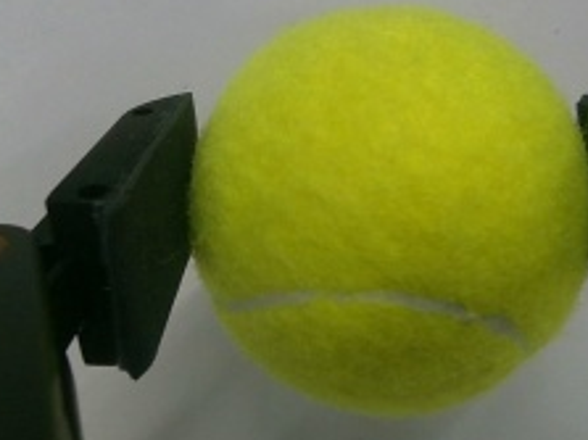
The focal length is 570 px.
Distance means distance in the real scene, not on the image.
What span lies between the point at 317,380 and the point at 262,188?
0.093 feet

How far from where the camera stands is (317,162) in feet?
0.234

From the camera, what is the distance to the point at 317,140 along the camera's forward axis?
0.235 feet

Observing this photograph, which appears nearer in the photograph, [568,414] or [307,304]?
[307,304]

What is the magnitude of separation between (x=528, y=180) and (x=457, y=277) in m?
0.017

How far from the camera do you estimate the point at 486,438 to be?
0.142 meters

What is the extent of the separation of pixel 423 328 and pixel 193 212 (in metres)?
0.041

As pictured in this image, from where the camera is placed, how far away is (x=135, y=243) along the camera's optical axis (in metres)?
0.082

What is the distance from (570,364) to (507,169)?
0.098m

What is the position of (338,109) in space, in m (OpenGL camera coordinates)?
(0.006, 0.014, -0.072)

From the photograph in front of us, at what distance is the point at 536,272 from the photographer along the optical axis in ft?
0.247

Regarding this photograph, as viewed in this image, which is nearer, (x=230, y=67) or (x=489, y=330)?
(x=489, y=330)

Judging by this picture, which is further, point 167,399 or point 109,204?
point 167,399

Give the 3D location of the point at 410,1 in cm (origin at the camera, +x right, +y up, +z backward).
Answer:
(3.7, 7.0, -17.5)

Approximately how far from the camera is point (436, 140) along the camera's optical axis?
70mm

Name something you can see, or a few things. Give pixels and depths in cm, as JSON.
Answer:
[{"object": "yellow tennis ball", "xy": [394, 212], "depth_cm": 6.9}]

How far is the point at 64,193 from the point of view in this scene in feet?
0.254

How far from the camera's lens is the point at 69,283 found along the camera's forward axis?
0.079 metres
